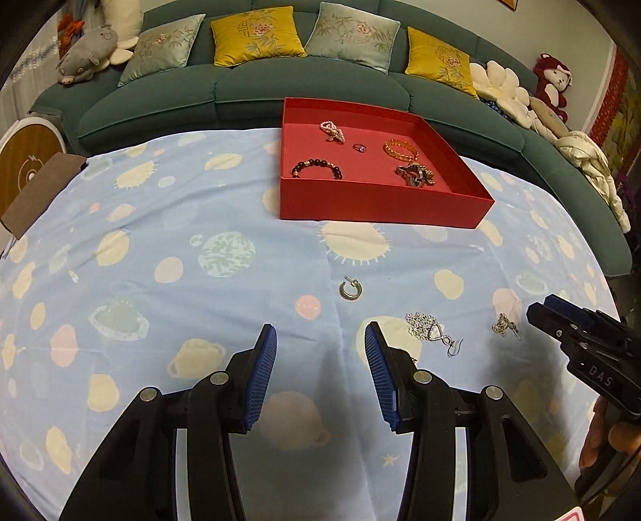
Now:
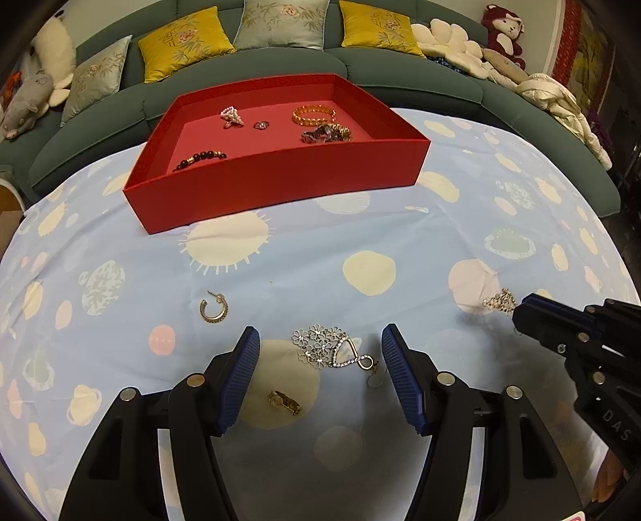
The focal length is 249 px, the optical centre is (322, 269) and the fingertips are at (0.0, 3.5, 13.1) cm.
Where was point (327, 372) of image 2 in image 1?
[426, 342]
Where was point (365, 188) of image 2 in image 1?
[444, 225]
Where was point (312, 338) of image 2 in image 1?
[417, 320]
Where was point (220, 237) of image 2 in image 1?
[351, 237]
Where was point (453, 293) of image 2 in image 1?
[495, 307]
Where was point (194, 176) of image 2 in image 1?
[331, 186]
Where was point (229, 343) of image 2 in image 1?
[363, 315]
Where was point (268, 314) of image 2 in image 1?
[389, 300]
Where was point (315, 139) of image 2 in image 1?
[407, 174]
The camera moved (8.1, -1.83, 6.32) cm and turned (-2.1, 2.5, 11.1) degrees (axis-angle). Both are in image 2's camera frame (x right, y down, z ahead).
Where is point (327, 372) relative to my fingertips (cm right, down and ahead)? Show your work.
Match in image 1: (426, 342)
Lens distortion: too large to triangulate
Depth by eye ≈ 12.2 cm
Right of the camera ≈ 0.3 cm
Down from the camera ≈ 5.4 cm
From the fingertips = (right, down, depth) - fingertips = (0.3, 5.4, 12.2) - (0.0, 3.5, 13.1) = (0.3, 1.9, -0.9) cm
Would the fingertips close on that exact spot? maybe
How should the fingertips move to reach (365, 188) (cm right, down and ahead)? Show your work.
Match in image 1: (444, 225)
Lens distortion: too large to triangulate
Depth by eye ≈ 19.8 cm
Right of the camera ≈ 3.6 cm
Down from the camera ≈ -6.8 cm
From the fingertips = (right, down, depth) - fingertips = (3.6, -6.8, 19.8) - (0.0, 3.5, 13.1) = (3.6, -10.3, 6.7) cm
Would the fingertips close on that exact spot? no
